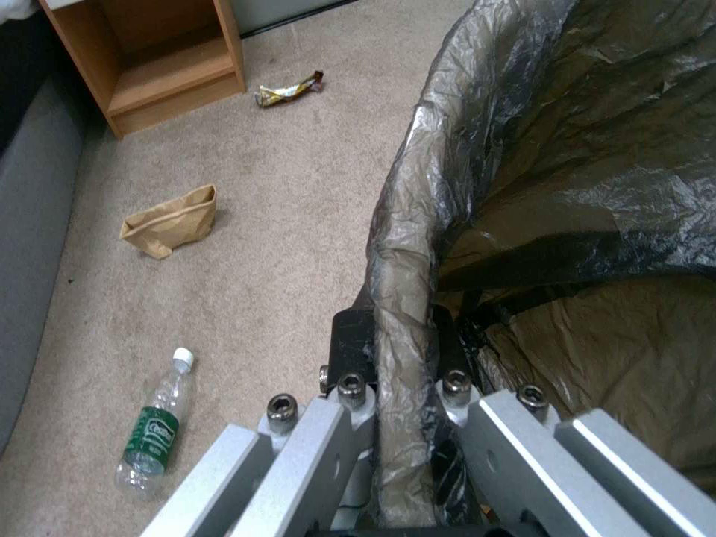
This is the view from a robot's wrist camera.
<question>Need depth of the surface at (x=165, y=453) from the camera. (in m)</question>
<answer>Close to 0.538 metres.</answer>
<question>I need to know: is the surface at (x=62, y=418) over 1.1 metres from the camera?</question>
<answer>No.</answer>
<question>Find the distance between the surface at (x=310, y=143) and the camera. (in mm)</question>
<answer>Close to 901 millimetres.</answer>
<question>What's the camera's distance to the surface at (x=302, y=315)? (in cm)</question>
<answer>I'd estimate 64.3 centimetres.</answer>
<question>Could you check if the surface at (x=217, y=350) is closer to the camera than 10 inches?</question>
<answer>No.</answer>
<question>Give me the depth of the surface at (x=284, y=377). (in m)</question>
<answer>Close to 0.586 metres.</answer>
